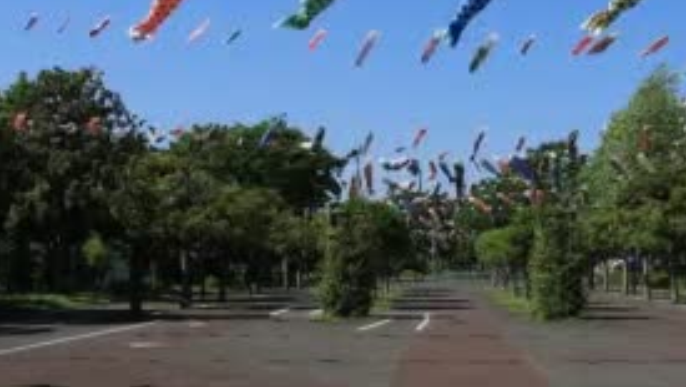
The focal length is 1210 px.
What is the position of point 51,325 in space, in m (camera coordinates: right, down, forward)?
(-8.93, 4.07, 37.82)

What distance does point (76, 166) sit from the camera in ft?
215

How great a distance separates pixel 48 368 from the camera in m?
21.6

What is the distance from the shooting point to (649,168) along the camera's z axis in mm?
72831

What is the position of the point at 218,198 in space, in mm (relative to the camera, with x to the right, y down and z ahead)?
(-5861, 246, 57759)

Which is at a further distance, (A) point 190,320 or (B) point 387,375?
(A) point 190,320

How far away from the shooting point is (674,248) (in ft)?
177

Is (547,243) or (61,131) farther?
(61,131)

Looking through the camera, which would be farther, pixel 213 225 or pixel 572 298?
pixel 213 225

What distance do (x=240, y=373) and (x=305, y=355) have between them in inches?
160

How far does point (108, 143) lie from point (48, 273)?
10.0 m

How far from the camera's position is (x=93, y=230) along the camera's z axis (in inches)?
2767

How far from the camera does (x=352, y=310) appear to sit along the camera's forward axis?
137ft

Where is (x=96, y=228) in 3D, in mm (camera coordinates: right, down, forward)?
(-13785, 1974, 68946)

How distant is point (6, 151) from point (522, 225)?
2600 centimetres

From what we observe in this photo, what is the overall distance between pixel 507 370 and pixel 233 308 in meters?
35.5

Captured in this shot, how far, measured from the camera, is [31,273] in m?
71.6

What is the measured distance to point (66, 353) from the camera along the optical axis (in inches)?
997

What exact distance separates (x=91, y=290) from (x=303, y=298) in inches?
503

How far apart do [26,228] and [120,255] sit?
53.6ft

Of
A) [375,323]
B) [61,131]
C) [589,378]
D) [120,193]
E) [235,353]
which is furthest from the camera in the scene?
[61,131]

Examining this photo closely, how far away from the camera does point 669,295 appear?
249 ft

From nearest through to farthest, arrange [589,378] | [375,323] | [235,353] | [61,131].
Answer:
[589,378], [235,353], [375,323], [61,131]
